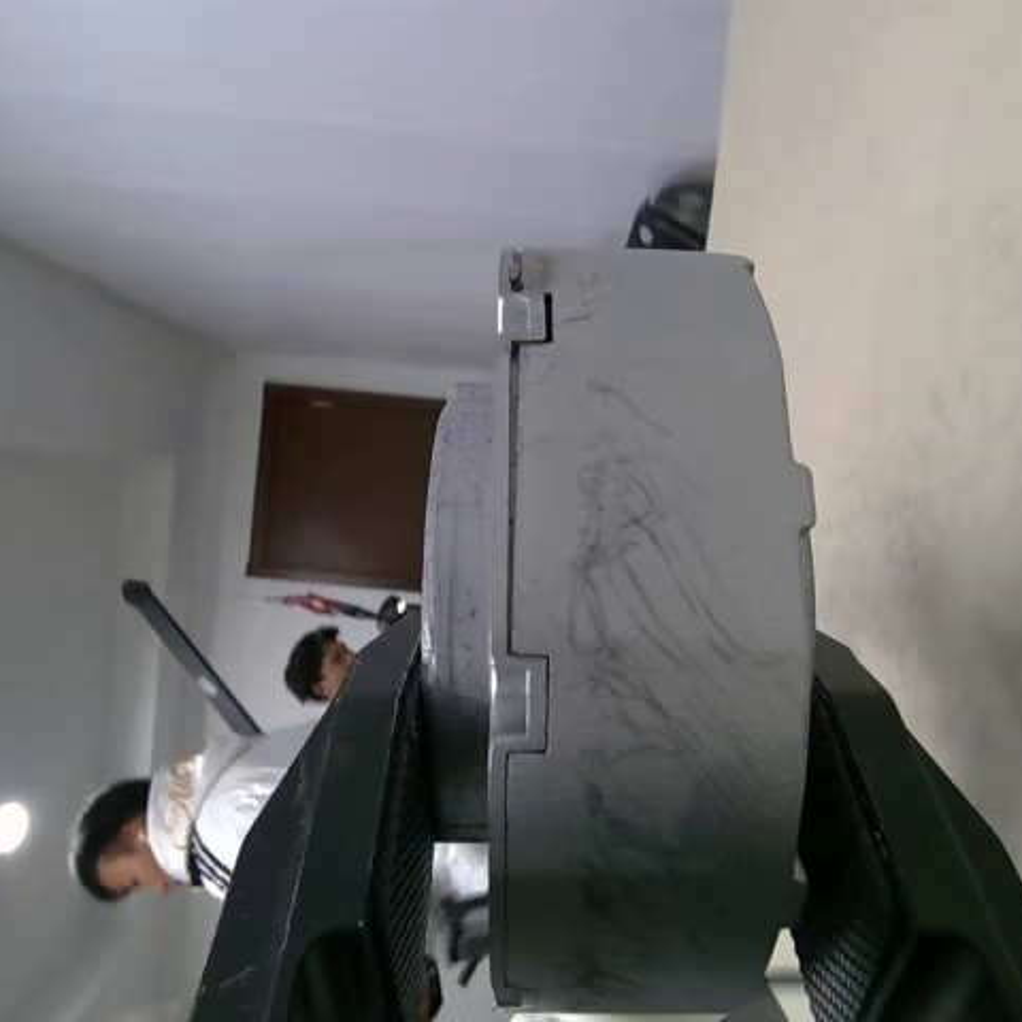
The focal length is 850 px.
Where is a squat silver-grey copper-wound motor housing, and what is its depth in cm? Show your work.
Pixel: (620, 629)
Endpoints: (424, 632), (812, 632)
Size in pixels = 812 − 424 = 388 px
True size ≈ 3.4 cm
Distance from the camera = focal length × true size / size in pixels = 850 × 3.4 / 388 = 7.4 cm
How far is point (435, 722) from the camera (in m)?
0.079
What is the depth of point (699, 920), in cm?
7.2
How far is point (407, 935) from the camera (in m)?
0.069
